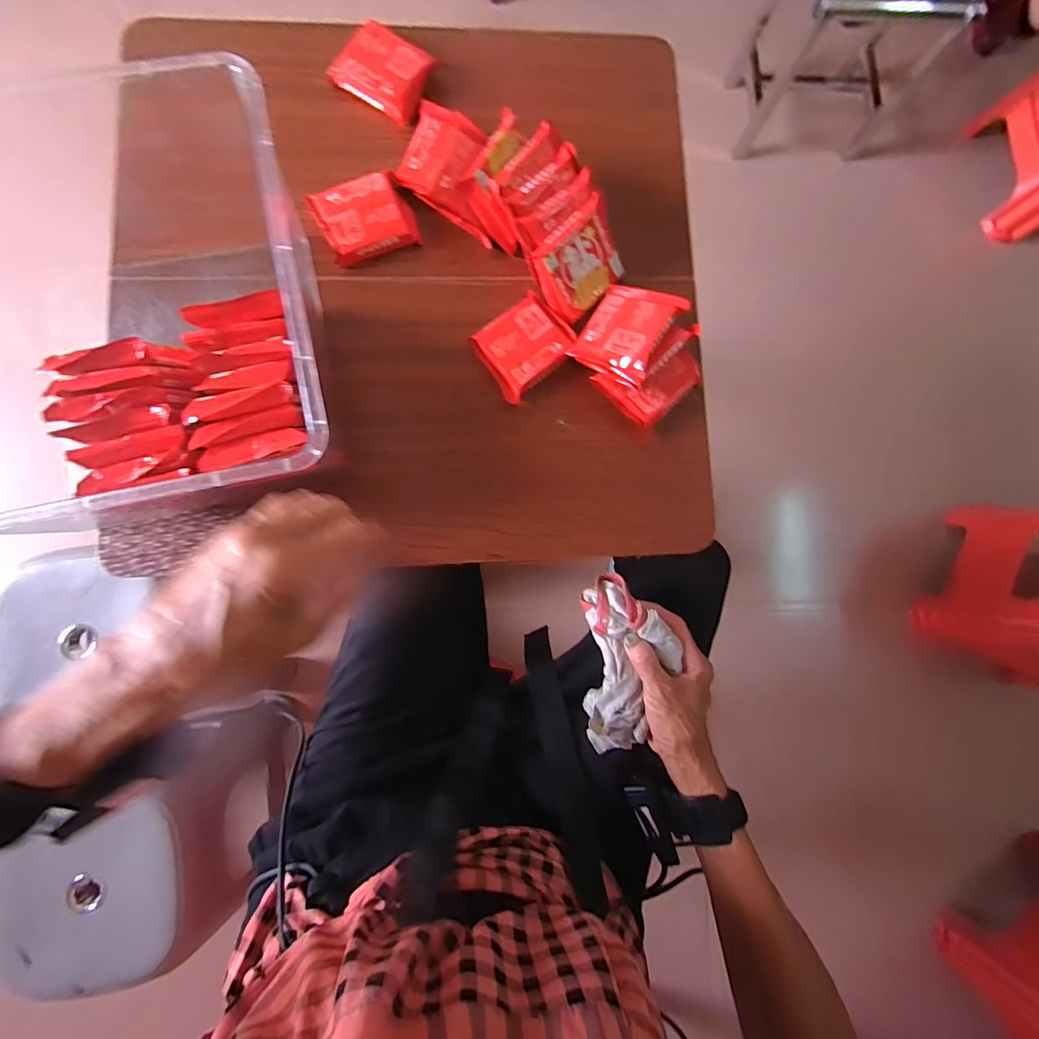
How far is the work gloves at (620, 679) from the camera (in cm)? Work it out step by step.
Edge pixels: (615, 571), (617, 749)
True size ≈ 16.8 cm
Size in pixels = √((617 − 615)² + (749 − 571)²) = 178 px
Focal length ≈ 460 px
Distance from the camera = focal length × true size ÷ size in pixels = 460 × 16.8 ÷ 178 = 43.4 cm
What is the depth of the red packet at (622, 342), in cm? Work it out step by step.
Edge pixels: (654, 290), (604, 373)
True size ≈ 9.0 cm
Size in pixels = √((654 − 604)² + (373 − 290)²) = 97 px
Distance from the camera = focal length × true size ÷ size in pixels = 460 × 9.0 ÷ 97 = 42.7 cm
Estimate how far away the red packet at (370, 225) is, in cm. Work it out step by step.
Edge pixels: (321, 234), (408, 205)
True size ≈ 8.9 cm
Size in pixels = √((408 − 321)² + (234 − 205)²) = 92 px
Distance from the camera = focal length × true size ÷ size in pixels = 460 × 8.9 ÷ 92 = 44.5 cm
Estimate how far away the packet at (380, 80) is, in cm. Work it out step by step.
Edge pixels: (342, 47), (422, 96)
True size ≈ 9.5 cm
Size in pixels = √((422 − 342)² + (96 − 47)²) = 94 px
Distance from the camera = focal length × true size ÷ size in pixels = 460 × 9.5 ÷ 94 = 46.5 cm
